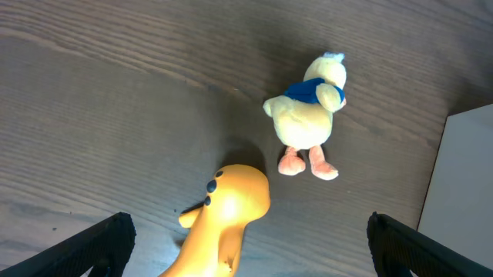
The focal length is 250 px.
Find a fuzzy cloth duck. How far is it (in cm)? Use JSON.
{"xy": [300, 110], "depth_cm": 26.0}
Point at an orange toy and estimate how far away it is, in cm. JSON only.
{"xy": [236, 203], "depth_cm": 24.2}
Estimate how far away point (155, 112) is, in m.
0.313
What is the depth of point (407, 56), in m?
0.352
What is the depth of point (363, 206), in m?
0.313
